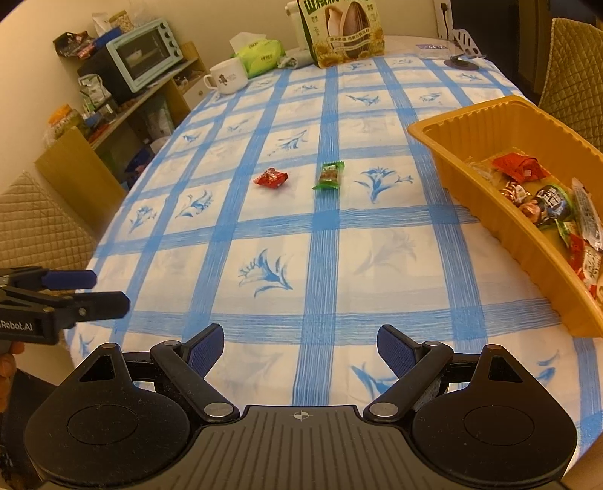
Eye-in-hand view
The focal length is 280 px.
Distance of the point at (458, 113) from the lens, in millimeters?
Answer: 236 millimeters
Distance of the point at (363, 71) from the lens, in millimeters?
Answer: 508 millimeters
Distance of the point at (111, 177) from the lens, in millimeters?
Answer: 784 millimeters
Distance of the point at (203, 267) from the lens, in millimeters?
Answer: 292 millimeters
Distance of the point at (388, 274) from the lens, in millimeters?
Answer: 231 millimeters
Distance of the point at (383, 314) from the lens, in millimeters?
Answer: 213 millimeters
